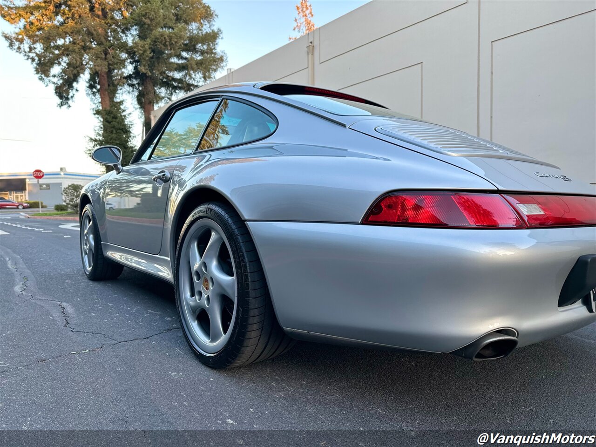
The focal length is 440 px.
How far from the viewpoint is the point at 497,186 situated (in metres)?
1.42

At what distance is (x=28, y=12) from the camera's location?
22.2 m

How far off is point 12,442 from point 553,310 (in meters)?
1.86

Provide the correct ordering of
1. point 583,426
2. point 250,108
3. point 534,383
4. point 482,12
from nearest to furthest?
point 583,426, point 534,383, point 250,108, point 482,12

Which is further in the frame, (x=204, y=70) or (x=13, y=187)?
(x=13, y=187)

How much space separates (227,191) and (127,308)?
1.58 meters

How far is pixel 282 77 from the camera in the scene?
12.5m

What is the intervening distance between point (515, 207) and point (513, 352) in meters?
1.18

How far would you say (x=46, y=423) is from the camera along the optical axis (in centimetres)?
157

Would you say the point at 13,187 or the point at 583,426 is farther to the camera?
the point at 13,187

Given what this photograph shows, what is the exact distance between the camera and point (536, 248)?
136 cm

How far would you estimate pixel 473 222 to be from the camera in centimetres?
135

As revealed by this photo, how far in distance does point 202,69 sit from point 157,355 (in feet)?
82.4

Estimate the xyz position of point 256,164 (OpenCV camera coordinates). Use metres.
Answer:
(-0.18, -0.25, 1.87)

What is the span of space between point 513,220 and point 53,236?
879 cm

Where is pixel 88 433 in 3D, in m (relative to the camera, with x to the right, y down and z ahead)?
(-0.72, 0.72, 1.50)

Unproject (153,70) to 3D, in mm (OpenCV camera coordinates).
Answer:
(-7917, -8401, 23906)

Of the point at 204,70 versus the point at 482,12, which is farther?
the point at 204,70

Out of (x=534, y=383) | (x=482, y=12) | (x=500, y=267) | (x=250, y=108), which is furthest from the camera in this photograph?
(x=482, y=12)

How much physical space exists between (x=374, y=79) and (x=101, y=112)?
623 inches

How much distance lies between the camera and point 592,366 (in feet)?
6.86

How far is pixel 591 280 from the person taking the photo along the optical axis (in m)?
1.49

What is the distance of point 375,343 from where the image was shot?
151 centimetres
